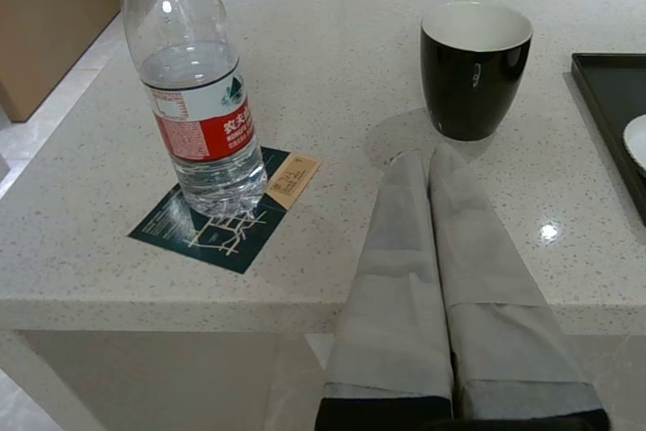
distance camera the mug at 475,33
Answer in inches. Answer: About 18.5 in from the camera.
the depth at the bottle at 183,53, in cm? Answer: The depth is 30.8 cm.
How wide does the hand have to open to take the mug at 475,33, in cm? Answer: Just about 8.1 cm.
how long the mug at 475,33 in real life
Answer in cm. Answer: It's 12.1 cm long.
